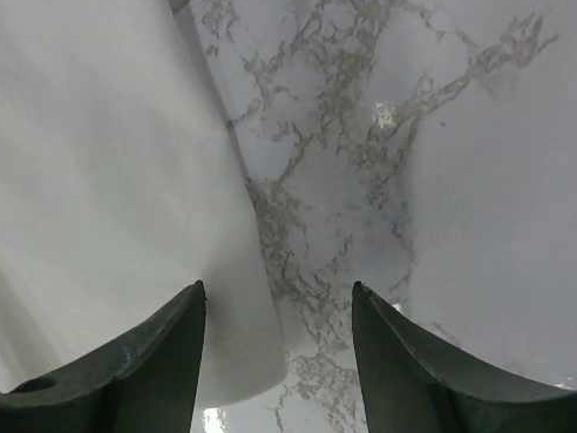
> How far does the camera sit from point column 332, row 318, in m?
approx. 0.164m
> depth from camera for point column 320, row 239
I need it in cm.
approx. 15.6cm
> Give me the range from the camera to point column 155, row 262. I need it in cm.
approx. 16.3cm
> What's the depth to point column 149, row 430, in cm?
approx. 8.6cm
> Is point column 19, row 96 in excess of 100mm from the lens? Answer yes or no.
yes
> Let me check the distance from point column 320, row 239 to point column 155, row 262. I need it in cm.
approx. 5.9cm
